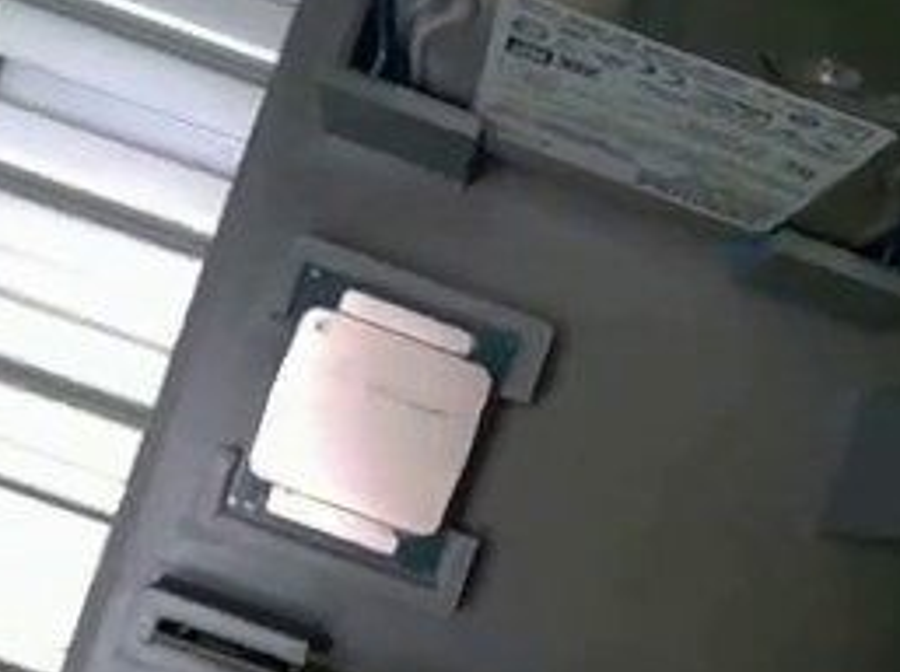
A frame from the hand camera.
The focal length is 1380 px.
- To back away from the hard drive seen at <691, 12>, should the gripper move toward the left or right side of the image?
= left
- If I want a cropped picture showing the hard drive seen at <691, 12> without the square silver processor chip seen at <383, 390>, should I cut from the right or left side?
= left
